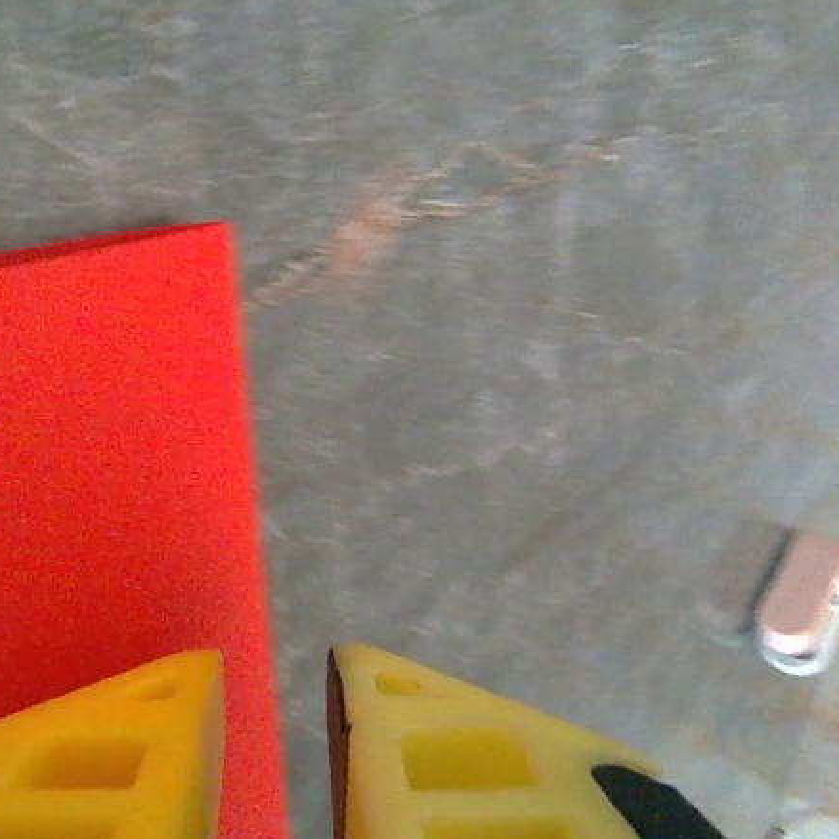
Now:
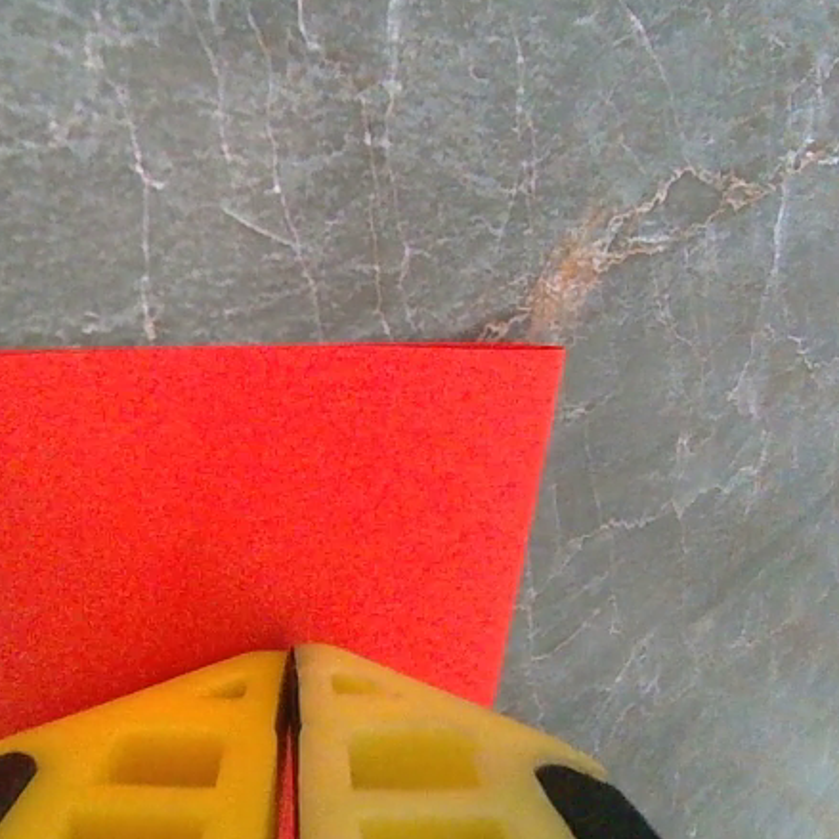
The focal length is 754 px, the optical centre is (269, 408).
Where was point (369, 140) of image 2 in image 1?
[161, 71]
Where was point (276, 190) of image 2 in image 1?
[68, 104]
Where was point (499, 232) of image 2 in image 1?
[295, 175]
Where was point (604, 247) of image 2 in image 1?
[400, 204]
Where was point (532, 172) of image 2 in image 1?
[326, 124]
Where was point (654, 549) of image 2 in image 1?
[462, 499]
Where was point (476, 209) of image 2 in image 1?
[271, 151]
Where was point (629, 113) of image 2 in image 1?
[418, 84]
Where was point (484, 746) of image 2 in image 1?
on the gripper
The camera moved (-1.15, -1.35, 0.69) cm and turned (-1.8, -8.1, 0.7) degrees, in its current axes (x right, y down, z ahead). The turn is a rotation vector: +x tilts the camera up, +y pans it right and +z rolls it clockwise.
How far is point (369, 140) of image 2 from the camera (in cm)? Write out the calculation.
Same point in image 1: (161, 71)
Lens distortion: small
Without the rotation = (161, 71) rotated by (1.8, 8.1, -0.7) degrees = (263, 47)
Disparity in x = 263 - 369 = -106 px
Pixels from centre = 263 - 269 = -6 px
Depth = (focal length * move right - pixels from centre * move ahead) / disparity = (754 * (-1.15) - (-6) * 0.69) / (-106) = (-867.1 - (-4.14)) / (-106) = -862.96 / (-106) = 8.1 cm
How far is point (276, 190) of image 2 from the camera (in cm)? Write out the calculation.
Same point in image 1: (68, 104)
Lens distortion: small
Without the rotation = (68, 104) rotated by (1.8, 8.1, -0.7) degrees = (173, 87)
Disparity in x = 173 - 276 = -103 px
Pixels from centre = 173 - 269 = -96 px
Depth = (focal length * move right - pixels from centre * move ahead) / disparity = (754 * (-1.15) - (-96) * 0.69) / (-103) = (-867.1 - (-66.24)) / (-103) = -800.86 / (-103) = 7.8 cm
